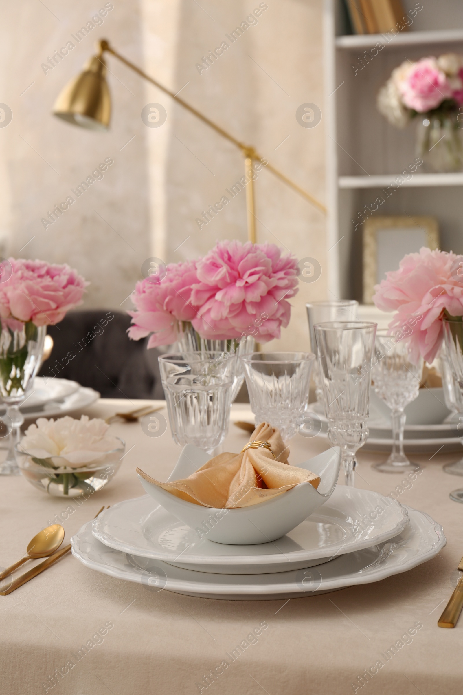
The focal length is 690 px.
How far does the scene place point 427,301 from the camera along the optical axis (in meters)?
0.85

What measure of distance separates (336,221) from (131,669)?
6.88 ft

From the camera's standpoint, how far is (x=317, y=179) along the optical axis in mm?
2834

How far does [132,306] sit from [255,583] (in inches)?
93.9

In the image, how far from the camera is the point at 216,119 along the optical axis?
9.58 ft

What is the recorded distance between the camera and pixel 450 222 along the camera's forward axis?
2.64 metres

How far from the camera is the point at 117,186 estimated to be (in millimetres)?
3104

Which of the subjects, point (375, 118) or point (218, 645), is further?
point (375, 118)

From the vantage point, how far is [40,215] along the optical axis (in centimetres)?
322

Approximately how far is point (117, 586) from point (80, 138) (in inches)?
111

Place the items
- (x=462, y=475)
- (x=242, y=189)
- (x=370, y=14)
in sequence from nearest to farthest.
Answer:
(x=462, y=475), (x=370, y=14), (x=242, y=189)

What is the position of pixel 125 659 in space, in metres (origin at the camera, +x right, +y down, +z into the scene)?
(-0.08, 0.24, 0.53)

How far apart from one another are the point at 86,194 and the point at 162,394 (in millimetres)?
1484

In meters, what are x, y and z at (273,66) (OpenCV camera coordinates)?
(0.17, -1.15, 2.83)

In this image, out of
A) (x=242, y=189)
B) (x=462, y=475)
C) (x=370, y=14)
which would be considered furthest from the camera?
(x=242, y=189)

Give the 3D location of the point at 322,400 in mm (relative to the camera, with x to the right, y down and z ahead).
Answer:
(110, 64, 837)

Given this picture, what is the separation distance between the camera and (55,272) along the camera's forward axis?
3.61 ft

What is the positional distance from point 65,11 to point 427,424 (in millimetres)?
2732

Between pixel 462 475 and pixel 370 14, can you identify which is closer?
pixel 462 475

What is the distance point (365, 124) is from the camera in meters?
2.71

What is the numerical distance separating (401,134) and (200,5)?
39.6 inches

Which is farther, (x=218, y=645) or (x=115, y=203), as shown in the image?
(x=115, y=203)

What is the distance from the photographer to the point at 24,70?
314cm
